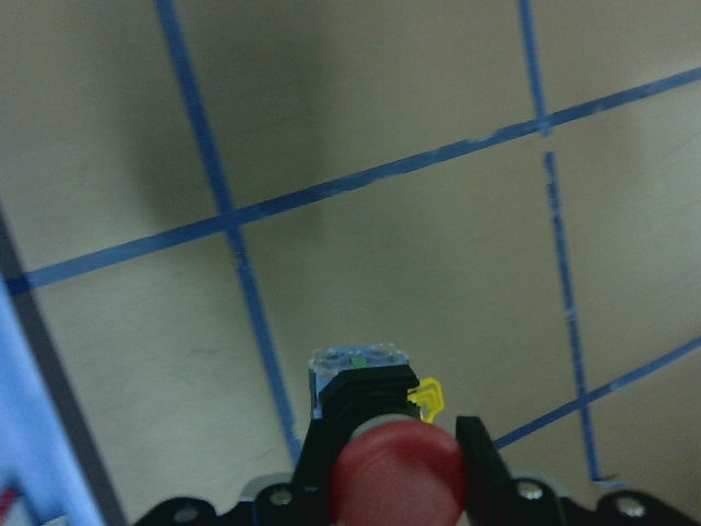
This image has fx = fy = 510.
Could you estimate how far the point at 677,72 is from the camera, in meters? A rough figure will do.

Depth: 0.51 m.

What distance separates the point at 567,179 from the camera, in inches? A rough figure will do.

18 in, roughly.

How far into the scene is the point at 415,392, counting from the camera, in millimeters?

Roughly 179 mm.

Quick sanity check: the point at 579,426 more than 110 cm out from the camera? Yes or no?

no

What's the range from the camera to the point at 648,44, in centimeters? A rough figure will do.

Roughly 49 cm.

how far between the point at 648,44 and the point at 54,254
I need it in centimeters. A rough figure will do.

Best guess: 54 cm.

